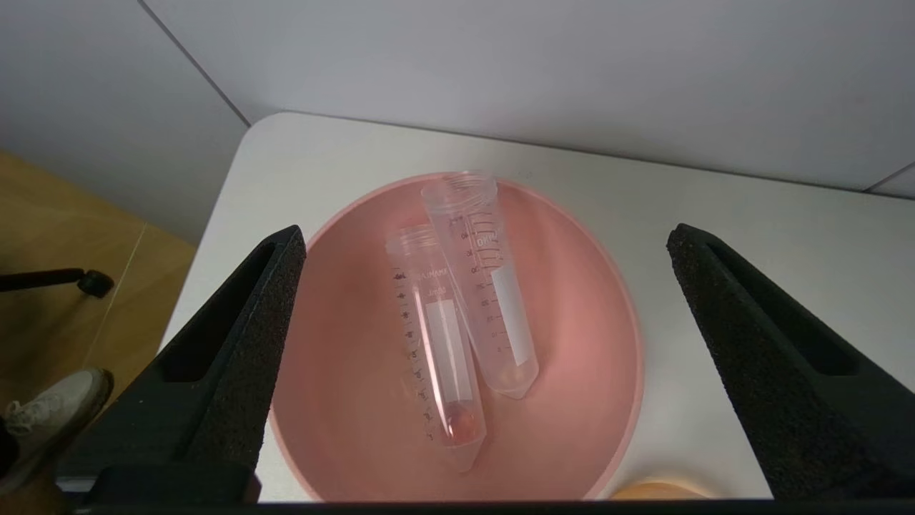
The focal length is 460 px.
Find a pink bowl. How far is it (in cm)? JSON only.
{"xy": [347, 423], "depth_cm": 21.5}
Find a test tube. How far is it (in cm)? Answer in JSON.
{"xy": [443, 374], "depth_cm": 23.1}
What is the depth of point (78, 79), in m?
0.322
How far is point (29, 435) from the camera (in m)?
0.994
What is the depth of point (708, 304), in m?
0.103
